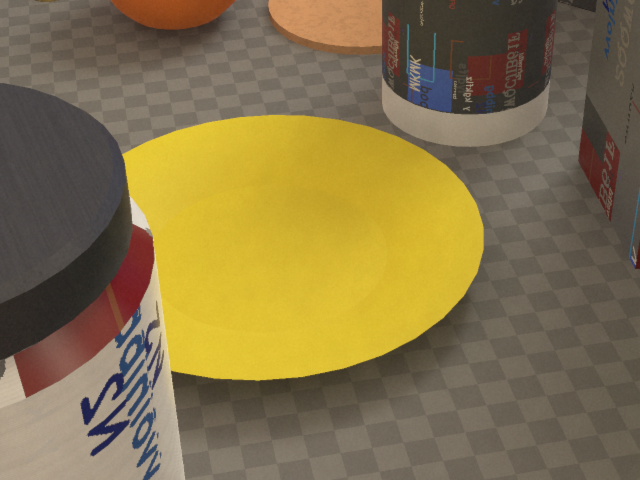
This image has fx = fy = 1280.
### what is distance of the point at <330, 172> to the camera
Measure in cm. A rough figure will do. Digits only.
48

### Estimate the distance that separates the point at <528, 177> and the plate at <299, 243>. Measure in cm. A rough figure will do. Digits only.
10

### Please give distance of the point at <8, 398> from the point at <330, 172>. Measure in cm. A rough figure will do. Digits only.
28

### Tell me how far into the scene the plate at <299, 243> sits, measured from the camera. Measure in cm. A rough figure will do. Digits only.
45

